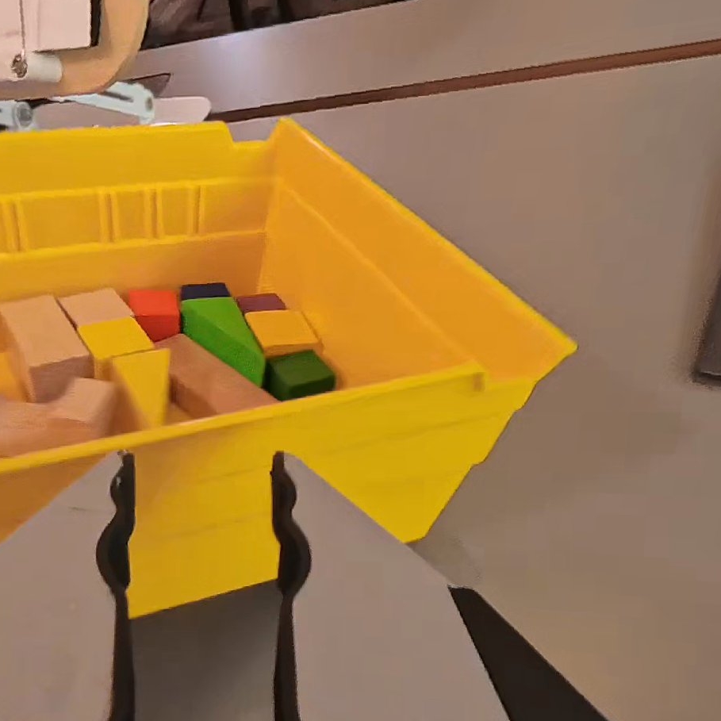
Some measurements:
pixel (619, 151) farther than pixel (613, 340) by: 0.116 metres
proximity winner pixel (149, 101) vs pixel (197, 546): pixel (197, 546)
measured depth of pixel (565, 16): 0.616 metres
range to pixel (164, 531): 0.174 metres
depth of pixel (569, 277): 0.395 metres
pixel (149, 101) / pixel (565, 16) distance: 0.327 metres
